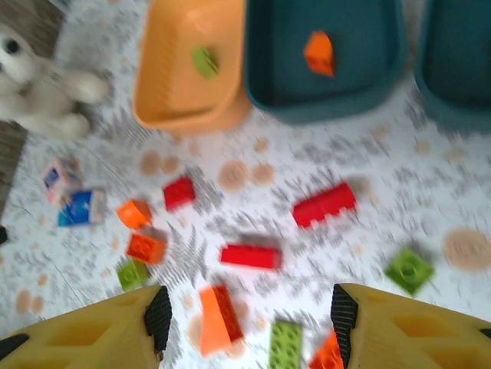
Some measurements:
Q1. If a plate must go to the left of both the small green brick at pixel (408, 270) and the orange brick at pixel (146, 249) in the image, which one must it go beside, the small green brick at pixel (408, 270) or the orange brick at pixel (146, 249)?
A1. the orange brick

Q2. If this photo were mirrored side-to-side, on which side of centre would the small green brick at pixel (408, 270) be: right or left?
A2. left

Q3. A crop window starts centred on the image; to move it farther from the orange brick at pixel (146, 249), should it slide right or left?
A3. right

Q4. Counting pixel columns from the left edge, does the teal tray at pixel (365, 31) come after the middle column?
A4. yes

